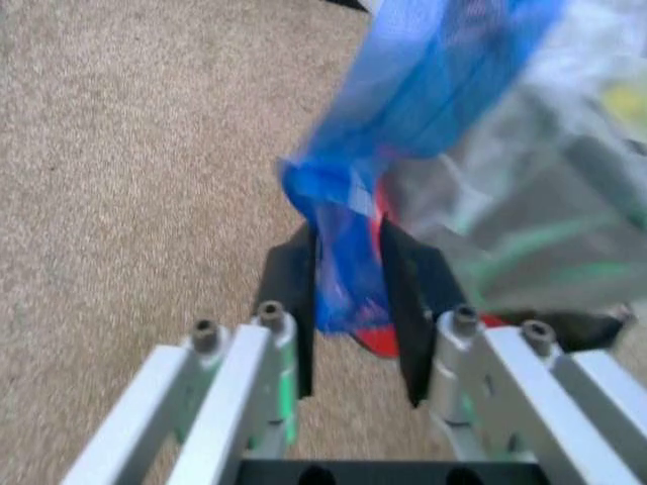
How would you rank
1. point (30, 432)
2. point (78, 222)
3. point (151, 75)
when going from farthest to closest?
point (151, 75)
point (78, 222)
point (30, 432)

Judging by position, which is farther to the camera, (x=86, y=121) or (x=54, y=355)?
(x=86, y=121)

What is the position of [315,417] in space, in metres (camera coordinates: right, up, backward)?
(-0.005, -0.125, -0.313)

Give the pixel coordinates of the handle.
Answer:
[349,274]

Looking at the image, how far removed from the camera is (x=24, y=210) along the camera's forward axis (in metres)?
0.288

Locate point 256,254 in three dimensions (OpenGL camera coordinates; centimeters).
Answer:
(-6.8, -0.9, -34.2)

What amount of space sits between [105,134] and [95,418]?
0.204 metres

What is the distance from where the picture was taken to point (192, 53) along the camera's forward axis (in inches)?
15.42

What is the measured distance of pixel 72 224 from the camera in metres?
0.296

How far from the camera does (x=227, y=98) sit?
0.387m

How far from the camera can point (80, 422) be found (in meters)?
0.253

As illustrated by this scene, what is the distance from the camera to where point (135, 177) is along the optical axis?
32.6cm

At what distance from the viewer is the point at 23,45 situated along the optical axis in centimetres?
33.6

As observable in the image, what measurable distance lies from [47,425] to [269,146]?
27.7cm

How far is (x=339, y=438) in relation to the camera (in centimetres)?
31.2

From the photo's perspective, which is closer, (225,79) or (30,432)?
(30,432)

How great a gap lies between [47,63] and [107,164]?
4.26 inches

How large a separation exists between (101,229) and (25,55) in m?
0.168
